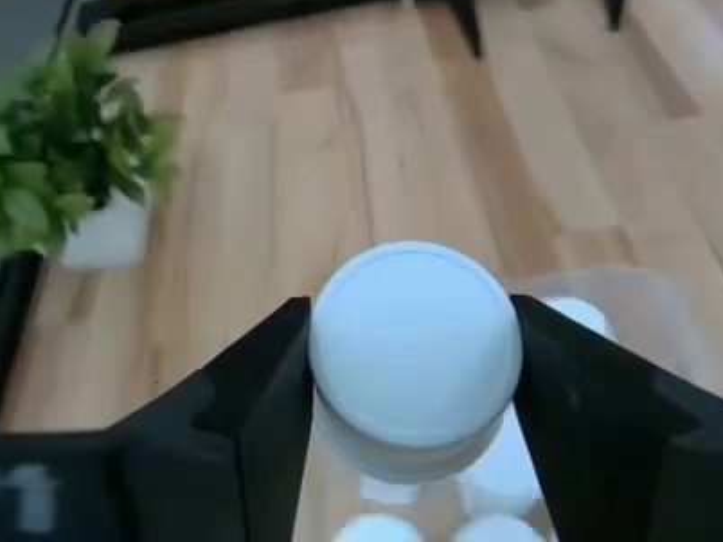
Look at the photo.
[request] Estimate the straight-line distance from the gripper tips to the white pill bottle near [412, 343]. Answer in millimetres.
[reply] 17
